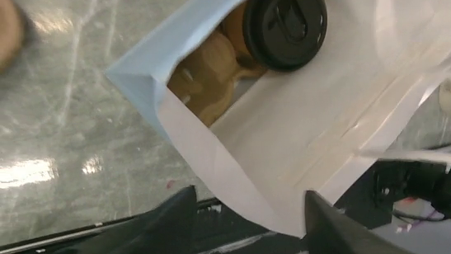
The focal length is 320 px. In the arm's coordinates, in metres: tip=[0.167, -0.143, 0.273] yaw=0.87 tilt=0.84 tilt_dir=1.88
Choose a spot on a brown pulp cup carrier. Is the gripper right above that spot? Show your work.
Brown pulp cup carrier: pixel (13, 34)
Where the gripper would land: (238, 187)
Error right in the picture ≈ -0.105 m
Error up in the picture ≈ 0.090 m
Picture right, in the arm's axes = (cos(yaw), sin(yaw)) = (cos(0.87), sin(0.87)) = (0.645, 0.764)
Picture up, in the arm's axes = (-sin(yaw), cos(yaw)) = (-0.764, 0.645)
Move = error right * picture right + error up * picture up = -0.105 * (0.645, 0.764) + 0.090 * (-0.764, 0.645) = (-0.136, -0.022) m
Goal = tip + move = (0.167, -0.143) + (-0.136, -0.022) = (0.031, -0.165) m
Length of the move = sqrt((-0.136)^2 + (-0.022)^2) = 0.138 m
Lined up (within 0.02 m)? 0.138 >= 0.02, so no
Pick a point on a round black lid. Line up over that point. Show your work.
Round black lid: pixel (284, 16)
Where the gripper would land: (238, 187)
Error right in the picture ≈ 0.105 m
Error up in the picture ≈ 0.113 m
Picture right, in the arm's axes = (cos(yaw), sin(yaw)) = (cos(0.87), sin(0.87)) = (0.645, 0.764)
Picture up, in the arm's axes = (-sin(yaw), cos(yaw)) = (-0.764, 0.645)
Move = error right * picture right + error up * picture up = 0.105 * (0.645, 0.764) + 0.113 * (-0.764, 0.645) = (-0.019, 0.153) m
Goal = tip + move = (0.167, -0.143) + (-0.019, 0.153) = (0.148, 0.010) m
Length of the move = sqrt((-0.019)^2 + 0.153^2) = 0.154 m
Lined up already (within 0.02 m)? 0.154 >= 0.02, so no
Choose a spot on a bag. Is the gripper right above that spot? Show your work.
Bag: pixel (409, 17)
Where the gripper would land: (238, 187)
Error right in the picture ≈ 0.171 m
Error up in the picture ≈ 0.105 m
Picture right, in the arm's axes = (cos(yaw), sin(yaw)) = (cos(0.87), sin(0.87)) = (0.645, 0.764)
Picture up, in the arm's axes = (-sin(yaw), cos(yaw)) = (-0.764, 0.645)
Move = error right * picture right + error up * picture up = 0.171 * (0.645, 0.764) + 0.105 * (-0.764, 0.645) = (0.030, 0.198) m
Goal = tip + move = (0.167, -0.143) + (0.030, 0.198) = (0.197, 0.055) m
Length of the move = sqrt(0.030^2 + 0.198^2) = 0.200 m
Lined up (within 0.02 m)? 0.200 >= 0.02, so no
